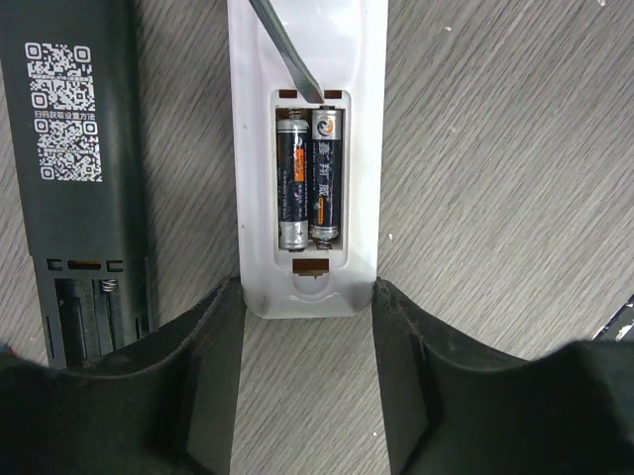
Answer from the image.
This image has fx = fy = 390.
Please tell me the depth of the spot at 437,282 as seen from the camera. That's 15.9 centimetres.
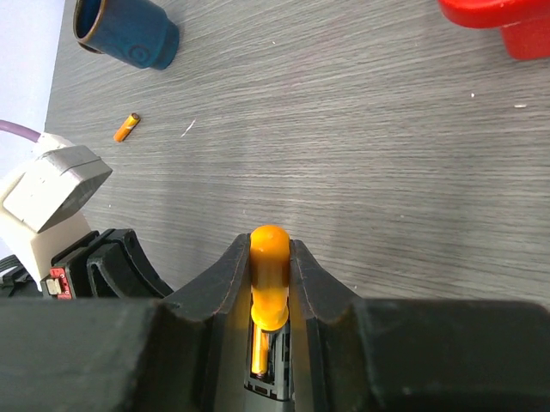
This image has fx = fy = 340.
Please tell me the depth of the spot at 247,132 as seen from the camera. That's 26.6 centimetres.
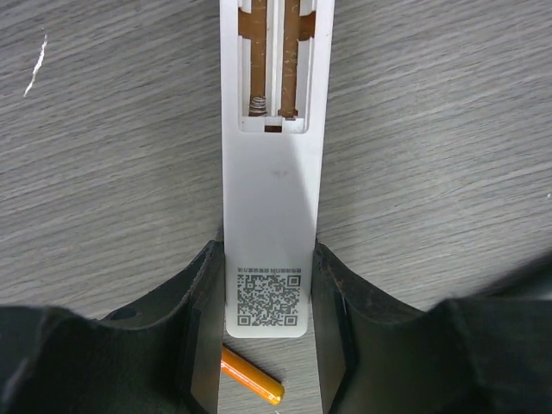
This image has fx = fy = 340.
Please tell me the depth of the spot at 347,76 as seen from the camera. That's 12.7 centimetres.
